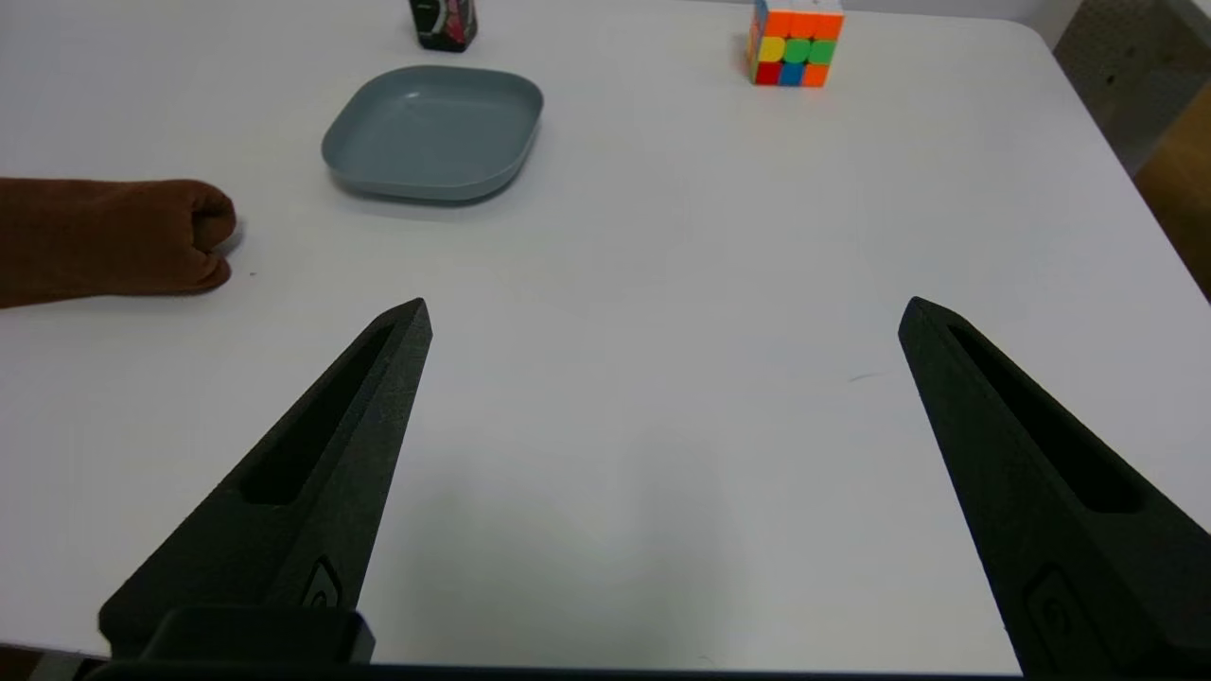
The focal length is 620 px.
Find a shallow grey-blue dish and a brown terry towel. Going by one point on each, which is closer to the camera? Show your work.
Shallow grey-blue dish: pixel (430, 133), depth ≈ 42.9 cm
Brown terry towel: pixel (98, 237), depth ≈ 30.6 cm
Compare the depths: 30.6 < 42.9
Closer: brown terry towel
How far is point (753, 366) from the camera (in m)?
0.31
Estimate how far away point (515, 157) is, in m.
0.41
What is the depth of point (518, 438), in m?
0.29
